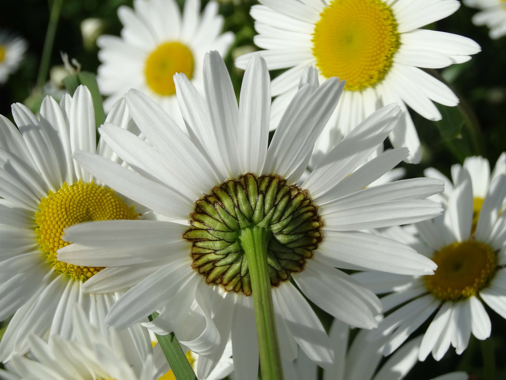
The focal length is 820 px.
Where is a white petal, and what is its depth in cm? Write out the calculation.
Location: (222, 109)
Endpoints: (211, 52), (235, 175)
Size in the image = sqrt((235 - 211)^2 + (175 - 52)^2) = 125 px
Real size: about 1.7 cm
Distance from the camera = focal length * real size / size in the image = 820 * 1.7 / 125 = 11.2 cm
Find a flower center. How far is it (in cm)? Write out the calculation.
Location: (246, 213)
Endpoints: (191, 247), (317, 211)
Size in the image = sqrt((317 - 191)^2 + (247 - 211)^2) = 131 px
Real size: about 1.8 cm
Distance from the camera = focal length * real size / size in the image = 820 * 1.8 / 131 = 11.3 cm
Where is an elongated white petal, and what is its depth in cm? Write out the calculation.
Location: (253, 116)
Endpoints: (251, 172), (257, 54)
Size in the image = sqrt((257 - 251)^2 + (172 - 54)^2) = 118 px
Real size: about 1.6 cm
Distance from the camera = focal length * real size / size in the image = 820 * 1.6 / 118 = 11.1 cm
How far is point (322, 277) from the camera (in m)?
0.12
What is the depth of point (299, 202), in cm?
11.3
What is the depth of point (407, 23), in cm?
14.1
